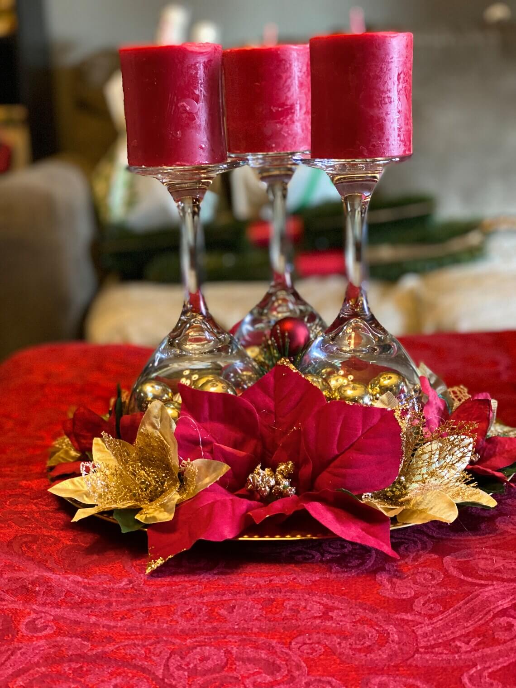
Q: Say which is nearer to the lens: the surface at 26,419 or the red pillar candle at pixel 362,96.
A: the red pillar candle at pixel 362,96
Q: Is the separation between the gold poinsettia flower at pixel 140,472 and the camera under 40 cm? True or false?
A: false
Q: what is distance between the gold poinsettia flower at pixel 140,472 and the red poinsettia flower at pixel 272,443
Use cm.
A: approximately 9 cm
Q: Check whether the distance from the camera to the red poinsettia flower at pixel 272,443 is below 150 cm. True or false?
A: true
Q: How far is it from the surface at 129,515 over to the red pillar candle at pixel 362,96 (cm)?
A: approximately 31 cm
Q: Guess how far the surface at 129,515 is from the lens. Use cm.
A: approximately 81 cm
